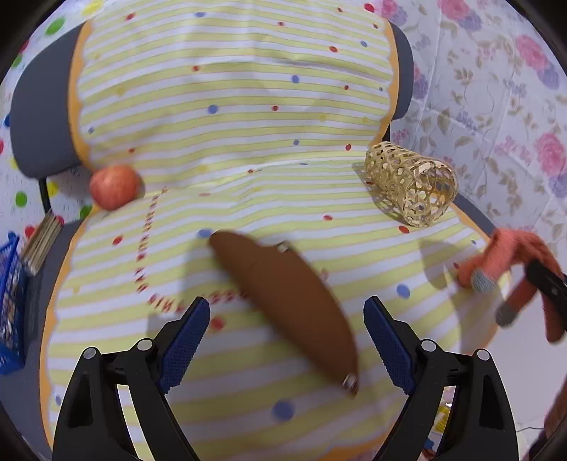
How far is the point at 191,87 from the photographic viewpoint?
0.218 m

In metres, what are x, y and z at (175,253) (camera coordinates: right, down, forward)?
(-0.098, 0.011, 0.178)

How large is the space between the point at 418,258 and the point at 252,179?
0.233 m

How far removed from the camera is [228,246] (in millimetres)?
154

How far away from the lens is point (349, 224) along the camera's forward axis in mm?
229

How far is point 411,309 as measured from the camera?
6.12 inches

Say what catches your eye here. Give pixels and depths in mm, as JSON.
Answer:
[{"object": "brown pouch", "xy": [284, 287], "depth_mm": 139}, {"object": "striped cover", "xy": [230, 106], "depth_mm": 266}]

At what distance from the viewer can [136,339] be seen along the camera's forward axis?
0.120 metres

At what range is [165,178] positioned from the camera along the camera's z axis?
0.296m

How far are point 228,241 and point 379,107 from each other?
39.3 centimetres

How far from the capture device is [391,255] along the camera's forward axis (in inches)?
7.88

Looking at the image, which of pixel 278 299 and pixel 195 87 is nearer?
pixel 278 299

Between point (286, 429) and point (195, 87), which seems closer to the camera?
point (286, 429)

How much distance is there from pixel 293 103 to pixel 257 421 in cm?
38.4

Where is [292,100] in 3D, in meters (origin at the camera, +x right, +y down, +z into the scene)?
(0.011, -0.223, 0.293)

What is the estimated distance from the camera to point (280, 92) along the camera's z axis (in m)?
0.277

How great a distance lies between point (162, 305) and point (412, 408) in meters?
0.163

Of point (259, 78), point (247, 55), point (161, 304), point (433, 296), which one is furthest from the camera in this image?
point (259, 78)
